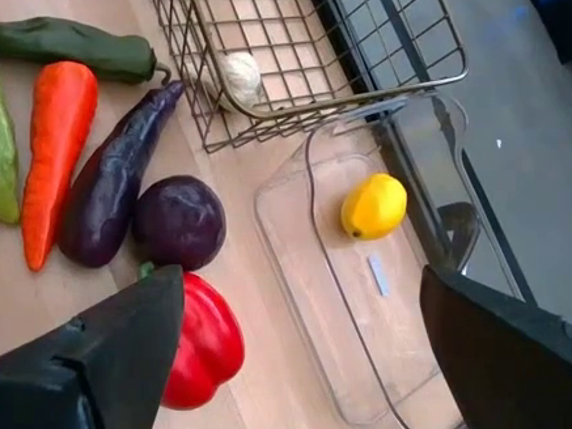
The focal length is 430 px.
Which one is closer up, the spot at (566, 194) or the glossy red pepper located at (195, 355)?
The glossy red pepper located at (195, 355).

